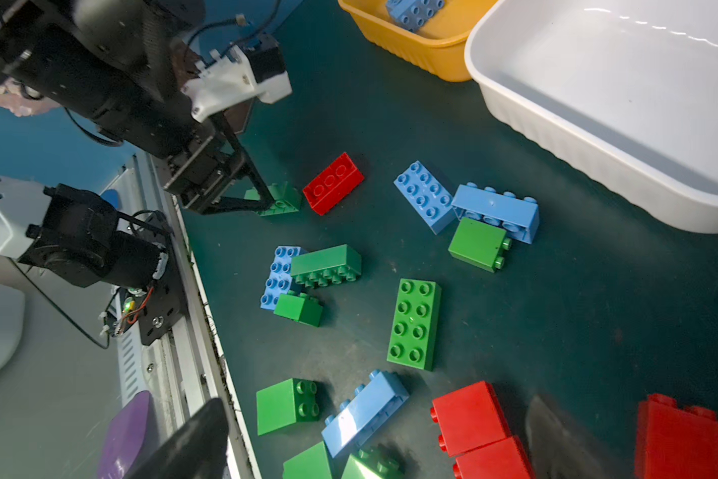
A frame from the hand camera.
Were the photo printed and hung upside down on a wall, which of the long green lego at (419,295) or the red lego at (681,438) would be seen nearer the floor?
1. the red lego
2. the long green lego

2

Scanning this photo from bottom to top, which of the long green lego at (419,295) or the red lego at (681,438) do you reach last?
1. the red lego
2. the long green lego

2

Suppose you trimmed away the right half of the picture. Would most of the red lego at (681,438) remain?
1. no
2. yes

1

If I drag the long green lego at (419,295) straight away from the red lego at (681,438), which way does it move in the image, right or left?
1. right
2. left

2

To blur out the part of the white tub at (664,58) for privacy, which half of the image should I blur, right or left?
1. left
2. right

2

